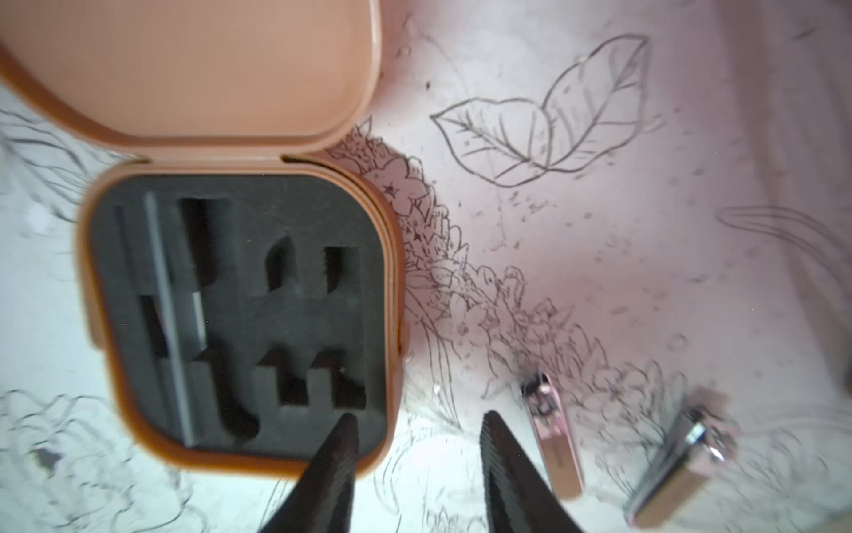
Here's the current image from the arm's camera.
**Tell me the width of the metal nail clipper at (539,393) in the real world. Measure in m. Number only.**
0.011

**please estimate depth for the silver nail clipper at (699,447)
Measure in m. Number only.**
0.105

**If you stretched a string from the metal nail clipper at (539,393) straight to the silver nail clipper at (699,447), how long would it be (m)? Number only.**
0.060

